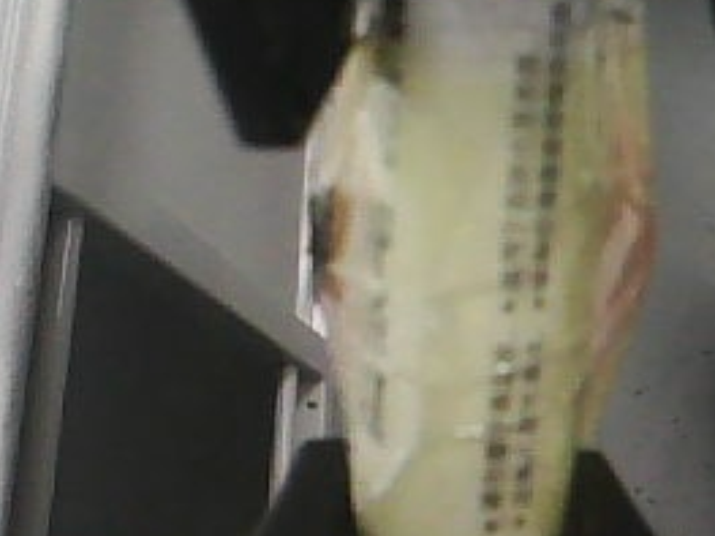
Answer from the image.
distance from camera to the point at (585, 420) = 10 cm.
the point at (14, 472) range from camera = 28 cm.
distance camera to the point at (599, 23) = 9 cm.
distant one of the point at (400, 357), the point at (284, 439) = The point at (284, 439).
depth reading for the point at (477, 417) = 10 cm.
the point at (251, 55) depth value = 8 cm.
